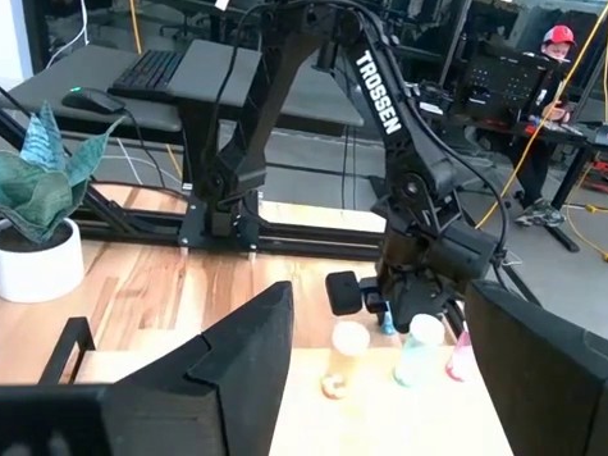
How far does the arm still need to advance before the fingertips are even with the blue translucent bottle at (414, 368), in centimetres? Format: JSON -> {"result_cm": 18.5}
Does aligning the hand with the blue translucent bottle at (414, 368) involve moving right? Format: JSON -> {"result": true}
